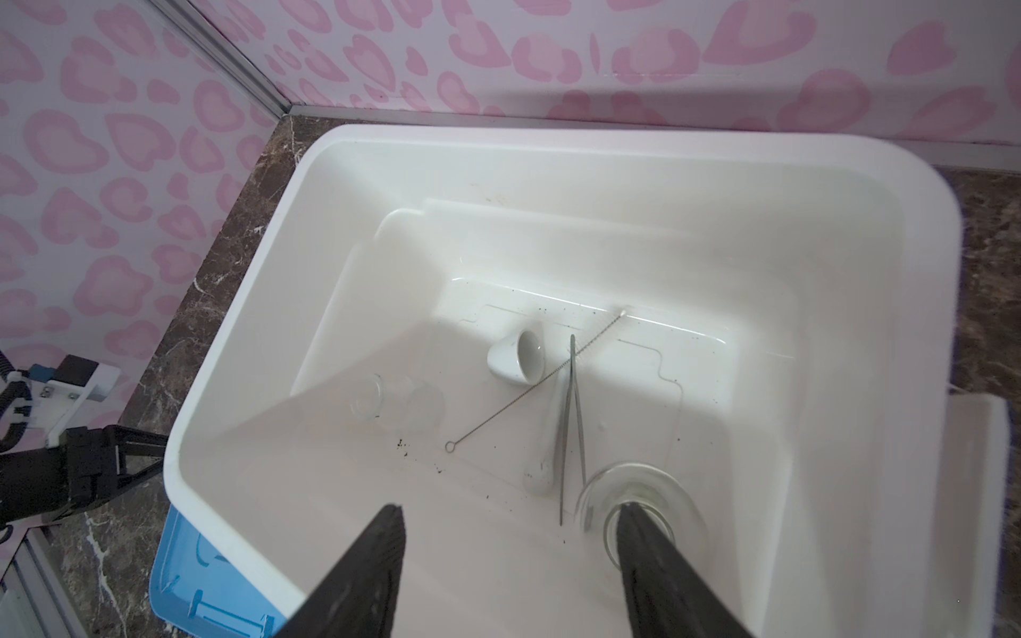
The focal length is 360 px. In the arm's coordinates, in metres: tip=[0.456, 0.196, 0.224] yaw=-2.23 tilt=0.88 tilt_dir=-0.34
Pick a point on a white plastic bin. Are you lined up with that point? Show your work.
White plastic bin: pixel (774, 251)
Where the gripper would land if lowered straight down: (600, 480)
Error right in the picture ≈ 0.108 m
Error up in the picture ≈ 0.103 m
Picture right, in the arm's axes = (cos(yaw), sin(yaw)) = (cos(-2.23), sin(-2.23)) = (-0.612, -0.790)
Picture up, in the arm's axes = (-sin(yaw), cos(yaw)) = (0.790, -0.612)
Move = error right × picture right + error up × picture up = 0.108 × (-0.612, -0.790) + 0.103 × (0.790, -0.612) = (0.015, -0.148) m
Goal = tip + move = (0.456, 0.196) + (0.015, -0.148) = (0.471, 0.048) m
Distance to move = √(0.015² + (-0.148)²) = 0.149 m
Lined up (within 0.02 m)? 0.149 ≥ 0.02, so no
